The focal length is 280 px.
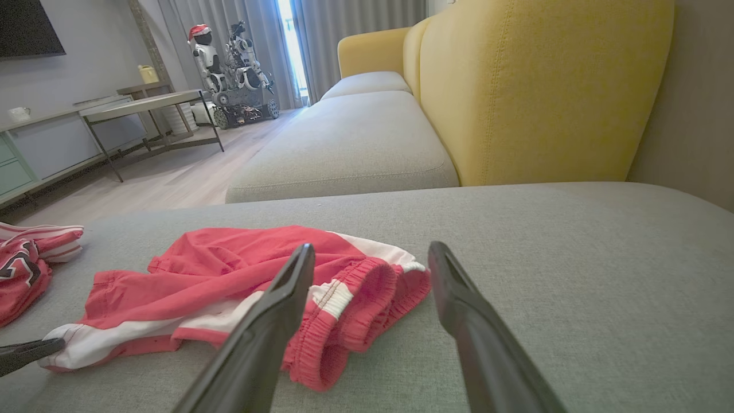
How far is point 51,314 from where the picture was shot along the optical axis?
0.288m

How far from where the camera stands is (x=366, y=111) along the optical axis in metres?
1.033

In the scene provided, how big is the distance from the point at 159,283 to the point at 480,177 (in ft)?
1.823

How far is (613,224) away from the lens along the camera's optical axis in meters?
0.305

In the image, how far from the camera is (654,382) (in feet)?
0.553

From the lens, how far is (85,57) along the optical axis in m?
2.234

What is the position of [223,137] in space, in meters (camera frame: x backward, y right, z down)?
(-2.700, -1.388, -0.891)

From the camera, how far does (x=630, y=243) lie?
0.904 ft

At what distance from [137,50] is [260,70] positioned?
1.192m

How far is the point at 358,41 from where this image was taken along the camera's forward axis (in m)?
2.514

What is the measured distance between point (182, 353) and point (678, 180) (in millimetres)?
721

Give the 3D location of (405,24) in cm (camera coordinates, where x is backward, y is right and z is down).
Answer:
(-311.8, 42.3, -229.9)

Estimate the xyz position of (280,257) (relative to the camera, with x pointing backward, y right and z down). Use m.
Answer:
(-0.265, -0.082, 0.026)

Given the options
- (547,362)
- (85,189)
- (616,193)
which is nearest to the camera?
(547,362)

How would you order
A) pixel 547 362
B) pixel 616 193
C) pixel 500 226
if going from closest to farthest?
pixel 547 362 < pixel 500 226 < pixel 616 193

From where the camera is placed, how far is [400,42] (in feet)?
7.942

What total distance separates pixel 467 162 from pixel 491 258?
15.07 inches

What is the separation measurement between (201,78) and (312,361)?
13.769 feet

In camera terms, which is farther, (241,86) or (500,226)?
(241,86)

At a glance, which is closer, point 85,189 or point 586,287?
point 586,287

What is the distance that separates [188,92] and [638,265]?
8.268 feet

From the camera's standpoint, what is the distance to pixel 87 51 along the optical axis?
88.40 inches

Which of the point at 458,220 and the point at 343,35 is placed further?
the point at 343,35
